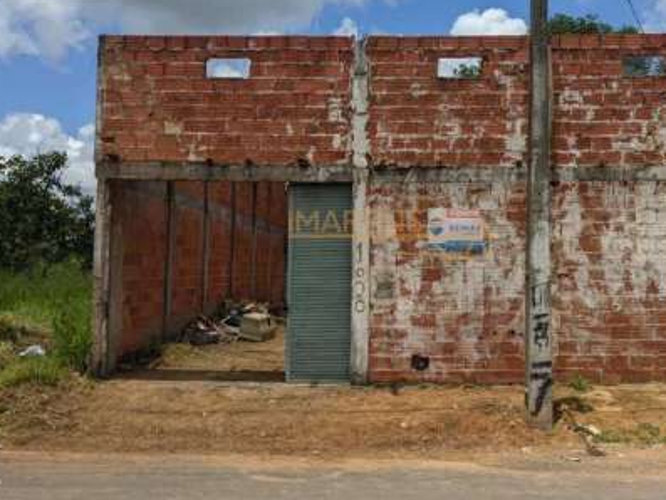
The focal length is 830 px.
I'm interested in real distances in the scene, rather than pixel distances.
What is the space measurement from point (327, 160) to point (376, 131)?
2.49ft

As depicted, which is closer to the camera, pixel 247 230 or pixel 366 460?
pixel 366 460

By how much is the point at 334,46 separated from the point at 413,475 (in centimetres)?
621

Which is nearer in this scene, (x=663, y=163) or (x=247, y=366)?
(x=663, y=163)

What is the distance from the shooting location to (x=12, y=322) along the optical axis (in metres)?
13.6

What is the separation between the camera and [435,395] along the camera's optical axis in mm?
10471

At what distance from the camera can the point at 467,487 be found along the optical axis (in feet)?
22.3

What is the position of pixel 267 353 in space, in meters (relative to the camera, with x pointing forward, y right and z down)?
(15.10, -1.16, 1.84)

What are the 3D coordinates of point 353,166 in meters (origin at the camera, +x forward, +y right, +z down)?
(11.18, 0.27, -1.11)

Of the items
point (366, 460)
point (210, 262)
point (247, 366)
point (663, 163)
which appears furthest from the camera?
point (210, 262)

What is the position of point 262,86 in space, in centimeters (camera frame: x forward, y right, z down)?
(1135, -95, -222)

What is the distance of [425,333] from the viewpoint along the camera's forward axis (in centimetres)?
1103

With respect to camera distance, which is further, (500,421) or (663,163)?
(663,163)

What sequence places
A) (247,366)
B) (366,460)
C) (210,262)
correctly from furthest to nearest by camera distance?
1. (210,262)
2. (247,366)
3. (366,460)

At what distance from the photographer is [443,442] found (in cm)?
866

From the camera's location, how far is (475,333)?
10.9m

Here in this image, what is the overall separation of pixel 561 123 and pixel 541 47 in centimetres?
220

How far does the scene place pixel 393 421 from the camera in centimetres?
930

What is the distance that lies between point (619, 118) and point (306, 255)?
4.58m

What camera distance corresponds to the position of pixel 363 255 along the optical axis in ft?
36.5

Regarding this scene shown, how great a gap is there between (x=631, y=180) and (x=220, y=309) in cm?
951

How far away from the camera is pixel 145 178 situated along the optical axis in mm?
11573

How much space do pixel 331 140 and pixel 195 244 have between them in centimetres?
548
